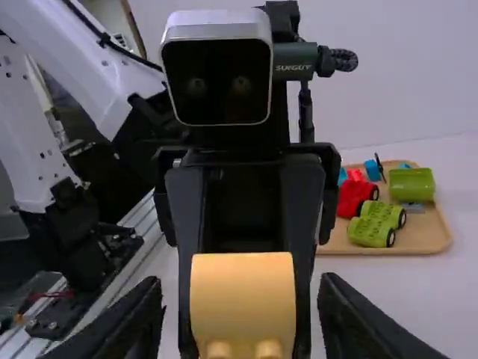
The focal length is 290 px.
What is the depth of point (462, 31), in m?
0.565
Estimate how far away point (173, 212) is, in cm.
12.4
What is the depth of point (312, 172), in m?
0.136
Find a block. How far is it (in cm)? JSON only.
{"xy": [243, 299], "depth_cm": 8.6}
